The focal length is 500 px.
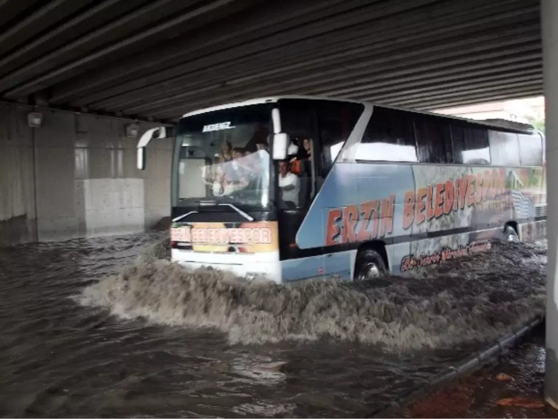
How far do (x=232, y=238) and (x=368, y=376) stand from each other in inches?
125

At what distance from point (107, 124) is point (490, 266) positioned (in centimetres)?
1552

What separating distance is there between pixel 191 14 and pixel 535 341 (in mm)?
8359

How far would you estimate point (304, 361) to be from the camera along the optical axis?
214 inches

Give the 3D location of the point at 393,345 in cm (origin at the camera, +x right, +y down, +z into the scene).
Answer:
(135, 160, 588)

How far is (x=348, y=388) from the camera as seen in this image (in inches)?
184

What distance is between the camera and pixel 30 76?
47.6ft

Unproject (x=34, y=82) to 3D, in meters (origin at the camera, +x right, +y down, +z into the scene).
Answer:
(-7.40, -3.85, 14.98)

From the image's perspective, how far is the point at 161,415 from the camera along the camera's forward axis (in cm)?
414

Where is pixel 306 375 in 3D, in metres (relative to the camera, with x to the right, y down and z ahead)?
(0.28, 1.67, 5.02)

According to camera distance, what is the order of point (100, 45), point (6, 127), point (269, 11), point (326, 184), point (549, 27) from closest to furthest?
point (549, 27) < point (326, 184) < point (269, 11) < point (100, 45) < point (6, 127)

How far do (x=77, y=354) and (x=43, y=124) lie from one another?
14.3 meters

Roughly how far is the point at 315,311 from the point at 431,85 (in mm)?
12676

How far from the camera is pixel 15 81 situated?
14.9m

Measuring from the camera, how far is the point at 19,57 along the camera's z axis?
1271 centimetres

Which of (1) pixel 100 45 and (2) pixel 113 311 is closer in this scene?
(2) pixel 113 311

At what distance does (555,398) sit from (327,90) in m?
14.5

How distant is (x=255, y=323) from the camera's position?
6.48 m

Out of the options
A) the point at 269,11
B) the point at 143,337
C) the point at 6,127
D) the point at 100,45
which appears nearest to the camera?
the point at 143,337

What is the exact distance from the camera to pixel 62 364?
5.39 m

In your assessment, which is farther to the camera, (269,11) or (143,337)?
(269,11)

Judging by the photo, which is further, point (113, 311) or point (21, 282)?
point (21, 282)

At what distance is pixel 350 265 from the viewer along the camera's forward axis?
26.4 feet
